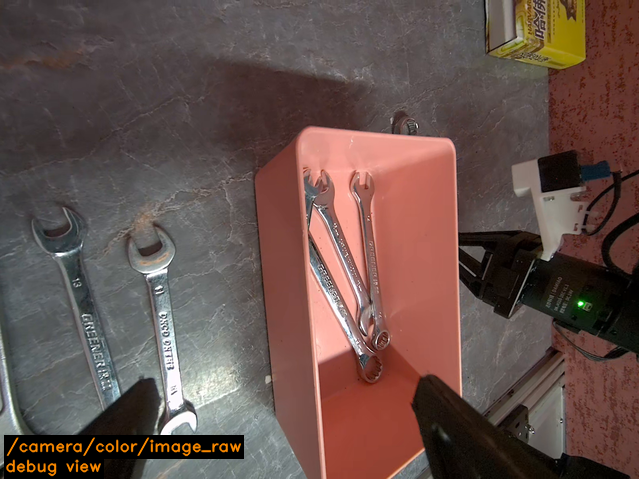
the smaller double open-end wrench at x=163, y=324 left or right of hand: left
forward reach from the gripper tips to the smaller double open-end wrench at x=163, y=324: 82 mm
